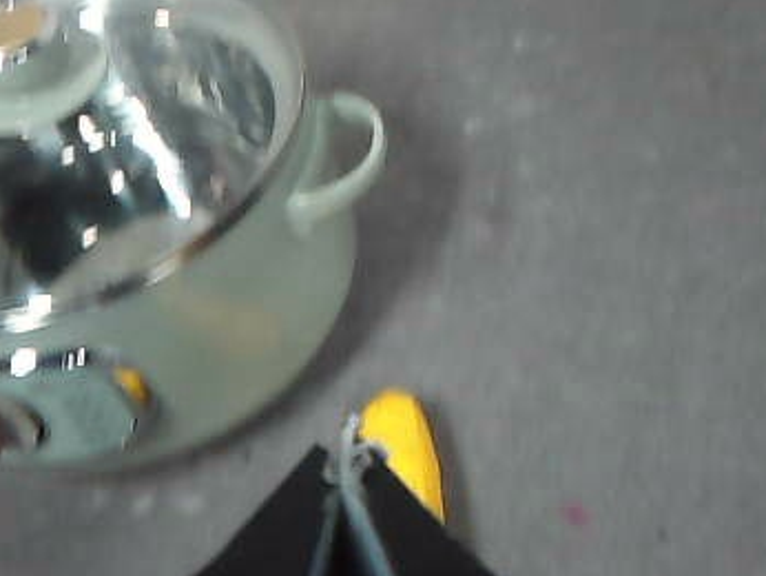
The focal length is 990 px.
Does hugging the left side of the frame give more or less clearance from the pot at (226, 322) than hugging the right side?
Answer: Less
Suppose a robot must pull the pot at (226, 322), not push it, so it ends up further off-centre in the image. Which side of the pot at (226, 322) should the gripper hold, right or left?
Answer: Left
